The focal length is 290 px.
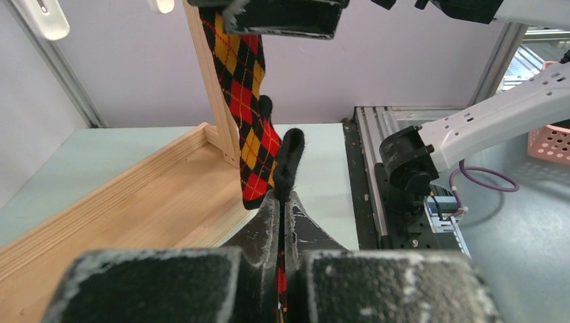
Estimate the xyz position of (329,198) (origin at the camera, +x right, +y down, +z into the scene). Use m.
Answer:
(0.082, 0.068, 0.552)

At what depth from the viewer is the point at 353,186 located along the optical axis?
22.61 inches

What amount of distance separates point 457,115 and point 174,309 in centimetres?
47.1

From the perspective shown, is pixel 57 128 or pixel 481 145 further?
pixel 57 128

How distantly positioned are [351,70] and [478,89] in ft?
1.017

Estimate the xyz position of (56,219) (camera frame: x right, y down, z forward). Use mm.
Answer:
(-396, 99, 493)

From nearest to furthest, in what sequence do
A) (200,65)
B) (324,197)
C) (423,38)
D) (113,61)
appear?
1. (200,65)
2. (324,197)
3. (423,38)
4. (113,61)

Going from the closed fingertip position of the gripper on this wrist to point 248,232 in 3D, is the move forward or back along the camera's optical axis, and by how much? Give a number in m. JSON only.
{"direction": "back", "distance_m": 0.058}

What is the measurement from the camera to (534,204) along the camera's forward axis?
1.677 ft

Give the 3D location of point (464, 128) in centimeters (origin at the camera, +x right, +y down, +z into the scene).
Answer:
(24.5, -4.7, 39.6)

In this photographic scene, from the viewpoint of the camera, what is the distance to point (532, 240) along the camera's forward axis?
0.461m

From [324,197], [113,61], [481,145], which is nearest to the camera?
[481,145]

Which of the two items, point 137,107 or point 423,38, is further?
point 137,107

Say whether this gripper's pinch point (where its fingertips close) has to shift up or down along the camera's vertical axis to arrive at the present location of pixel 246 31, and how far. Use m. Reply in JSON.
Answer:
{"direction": "up", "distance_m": 0.103}

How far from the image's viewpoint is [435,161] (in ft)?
1.348

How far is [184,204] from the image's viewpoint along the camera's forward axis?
1.815ft

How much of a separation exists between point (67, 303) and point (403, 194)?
0.481 m

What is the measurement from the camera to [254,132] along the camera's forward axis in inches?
11.80

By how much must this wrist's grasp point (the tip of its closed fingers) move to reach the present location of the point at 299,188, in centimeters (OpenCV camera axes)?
(2.7, 3.3, 42.5)

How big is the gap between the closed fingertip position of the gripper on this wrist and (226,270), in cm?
11.7

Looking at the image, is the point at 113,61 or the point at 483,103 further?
the point at 113,61

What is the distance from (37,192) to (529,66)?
1.262 metres

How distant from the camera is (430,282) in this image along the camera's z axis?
32 millimetres

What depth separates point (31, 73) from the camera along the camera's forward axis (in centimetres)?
64.8

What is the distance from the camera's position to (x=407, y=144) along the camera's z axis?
1.419 ft

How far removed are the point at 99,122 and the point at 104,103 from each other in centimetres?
7.0

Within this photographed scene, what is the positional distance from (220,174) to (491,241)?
1.652 feet
